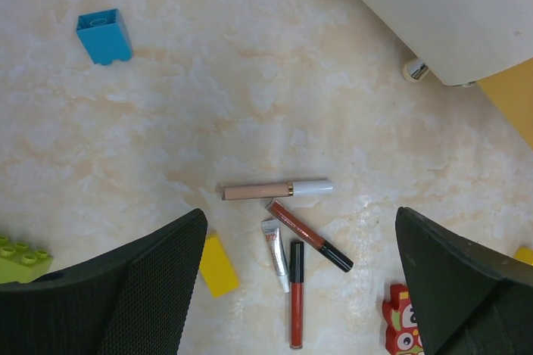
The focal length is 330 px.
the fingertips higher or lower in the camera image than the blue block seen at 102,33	Lower
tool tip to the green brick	24.7 centimeters
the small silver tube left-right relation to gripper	Left
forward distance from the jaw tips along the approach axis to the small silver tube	7.4 centimeters
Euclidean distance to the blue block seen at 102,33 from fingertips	23.2 centimeters
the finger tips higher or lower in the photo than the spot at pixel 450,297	Higher
